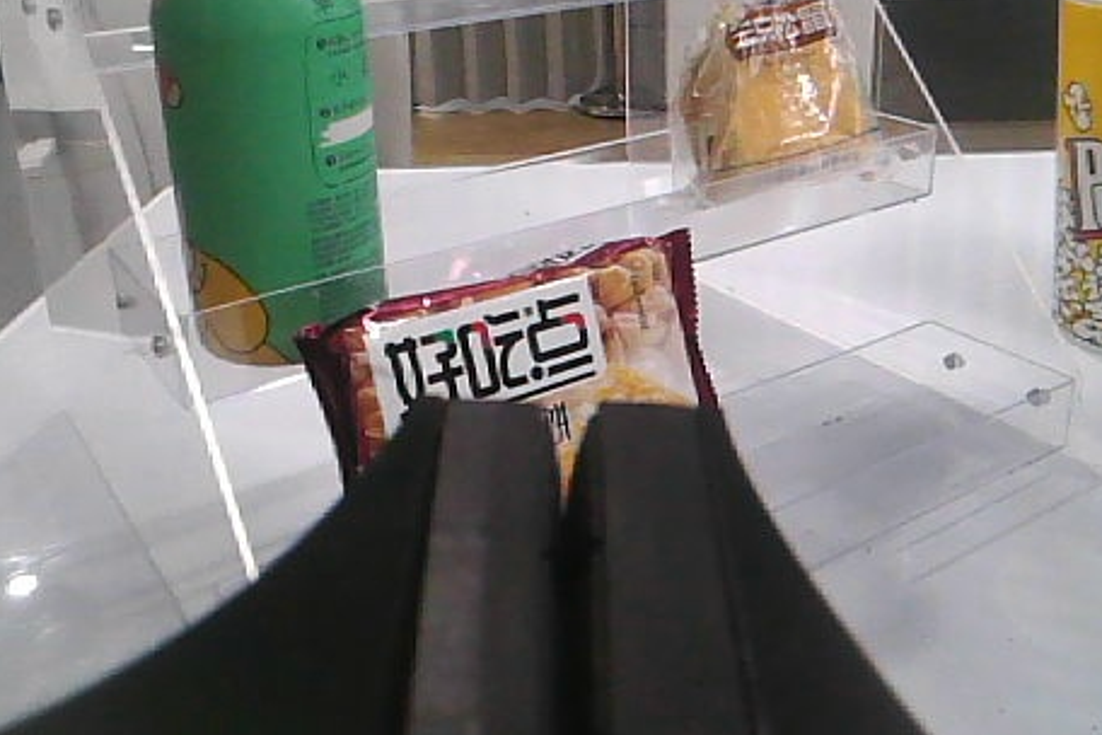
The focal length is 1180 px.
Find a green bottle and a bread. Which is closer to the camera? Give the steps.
Green bottle: at (262, 78), depth ≈ 35.8 cm
Bread: at (774, 93), depth ≈ 50.2 cm
Compare the depths: 35.8 < 50.2
Answer: green bottle
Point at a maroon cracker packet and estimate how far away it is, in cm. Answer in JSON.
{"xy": [523, 354], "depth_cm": 37.5}
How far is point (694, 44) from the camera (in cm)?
52.6
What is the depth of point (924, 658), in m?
0.394
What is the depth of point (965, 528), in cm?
46.3
